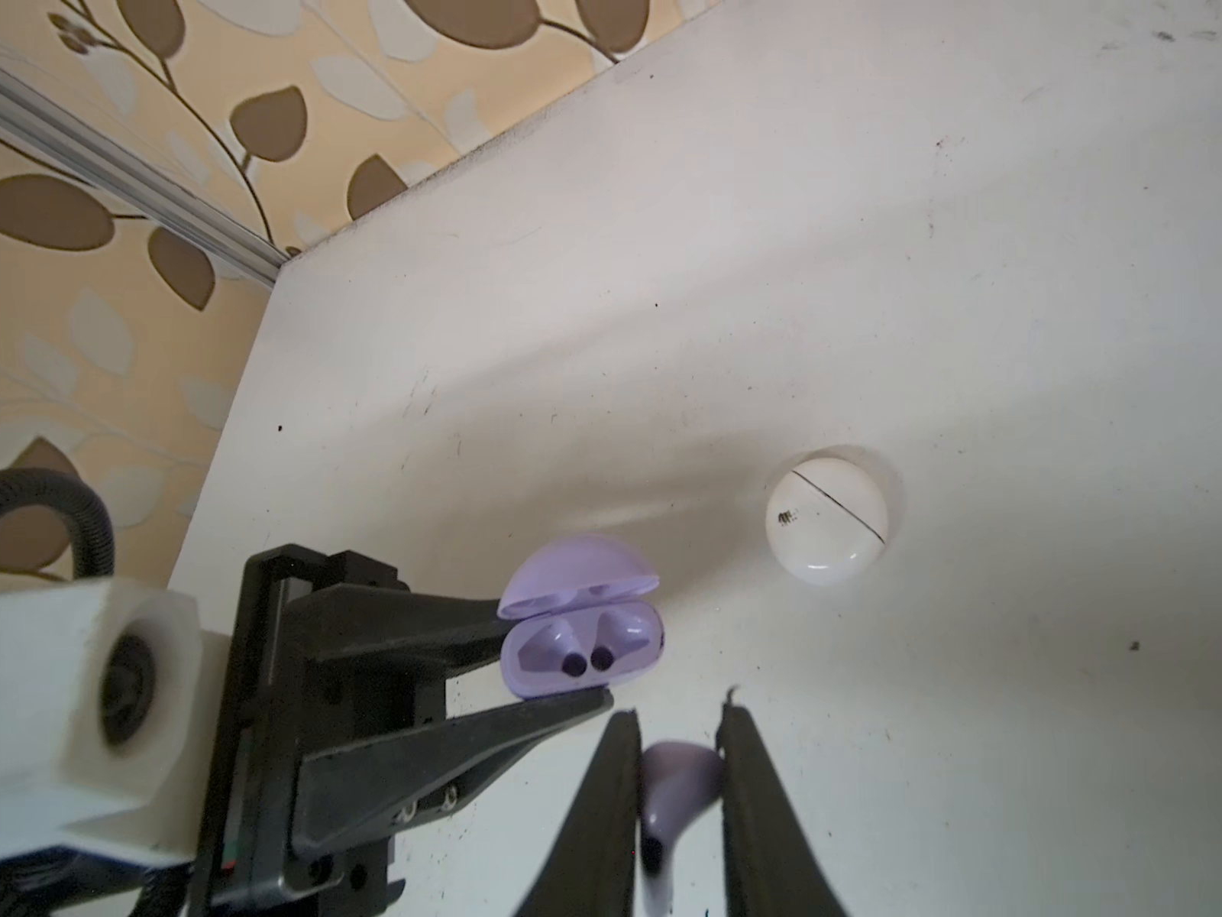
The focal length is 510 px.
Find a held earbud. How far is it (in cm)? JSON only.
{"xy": [677, 782], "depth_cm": 8.2}
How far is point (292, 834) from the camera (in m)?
0.129
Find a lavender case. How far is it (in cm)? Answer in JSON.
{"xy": [586, 643], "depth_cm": 15.2}
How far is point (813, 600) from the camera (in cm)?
21.8
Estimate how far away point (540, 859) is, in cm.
23.2
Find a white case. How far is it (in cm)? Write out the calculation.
Pixel: (827, 516)
Edges: (769, 547), (881, 491)
Apparent size = sqrt((881 - 769)**2 + (547 - 491)**2) = 125 px
Real size ~ 4.9 cm
Depth = focal length * real size / apparent size = 510 * 4.9 / 125 = 20.0 cm
